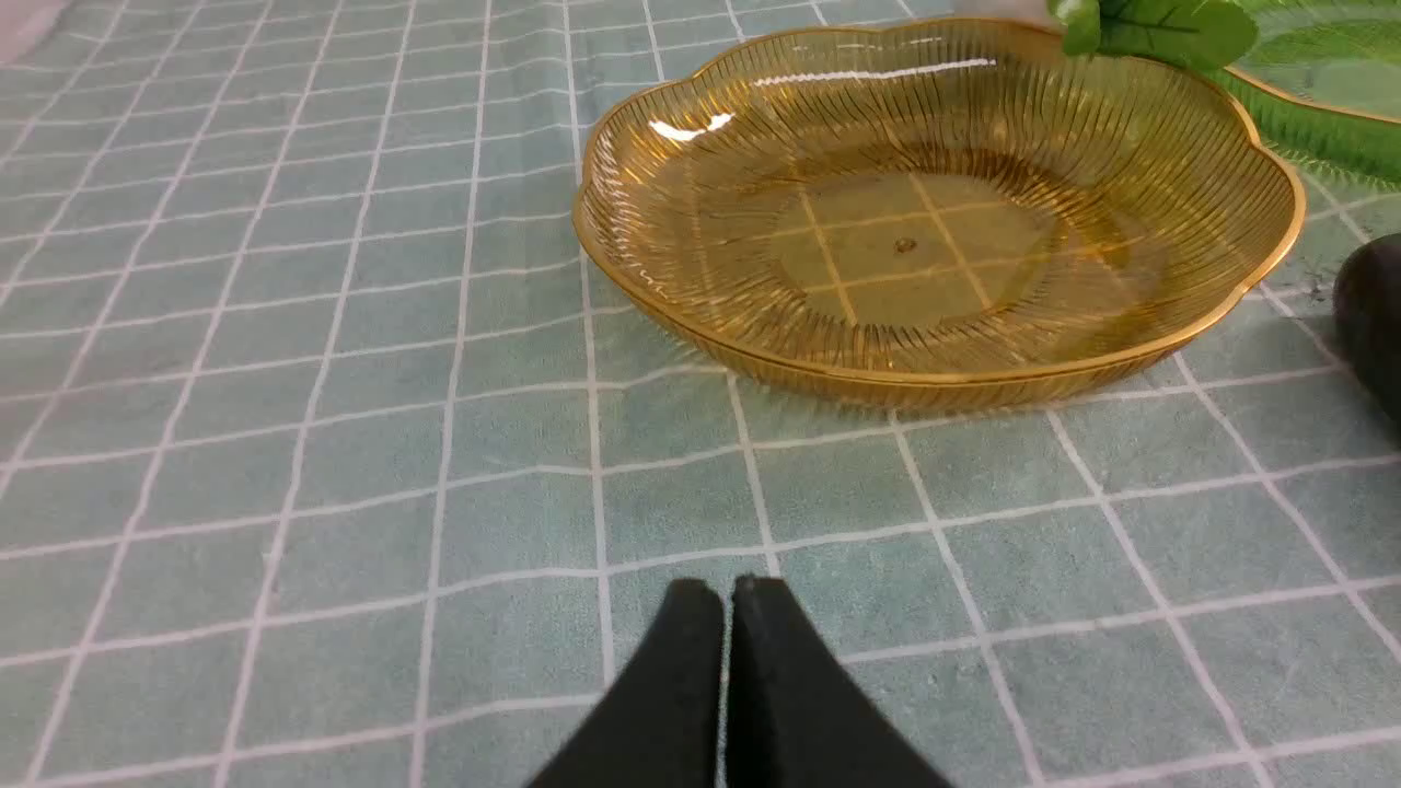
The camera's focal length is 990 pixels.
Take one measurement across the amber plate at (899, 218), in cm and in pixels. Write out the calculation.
Real span ≈ 23.7 cm
Edge pixels: (580, 241), (1303, 188)
Span in pixels = √((1303 - 580)² + (241 - 188)²) = 725 px
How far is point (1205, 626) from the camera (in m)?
0.250
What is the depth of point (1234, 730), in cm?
22.9
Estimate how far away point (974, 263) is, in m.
0.372
